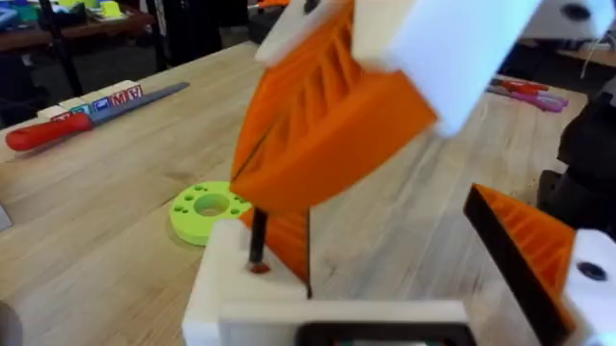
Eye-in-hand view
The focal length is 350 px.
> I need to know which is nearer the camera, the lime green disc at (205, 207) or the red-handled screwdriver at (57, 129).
the lime green disc
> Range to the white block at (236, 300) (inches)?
about 3.1 in
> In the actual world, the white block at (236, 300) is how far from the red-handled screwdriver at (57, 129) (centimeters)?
about 53.7 cm
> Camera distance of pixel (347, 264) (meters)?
about 0.357 m
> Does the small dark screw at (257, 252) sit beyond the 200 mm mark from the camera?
no
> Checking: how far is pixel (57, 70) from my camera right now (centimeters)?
about 287.5 cm
